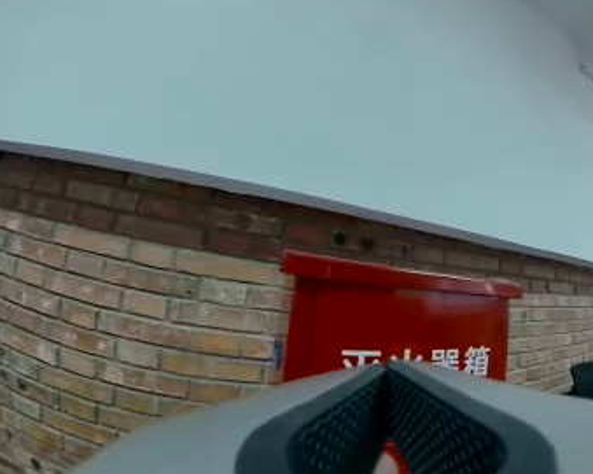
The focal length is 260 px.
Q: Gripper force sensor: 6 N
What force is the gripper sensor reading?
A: The gripper force sensor reads 6 N.
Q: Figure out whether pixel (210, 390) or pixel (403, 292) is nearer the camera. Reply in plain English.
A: pixel (403, 292)
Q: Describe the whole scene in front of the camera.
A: A red cabinet with white Chinese characters on its front stands against a brick wall, with a smooth pale surface above the bricks. The gripper's dark, textured fingers are at the bottom of the view, in front of a pale curved shape. A small dark object is partly visible at the right edge.
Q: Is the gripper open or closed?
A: The gripper looks closed or nearly closed, with its fingertips meeting.
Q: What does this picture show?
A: It shows a gripper in front of a red box with white Chinese lettering, set against a brick wall.
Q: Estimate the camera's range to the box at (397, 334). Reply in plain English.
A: Estimated at 0.282 meters.
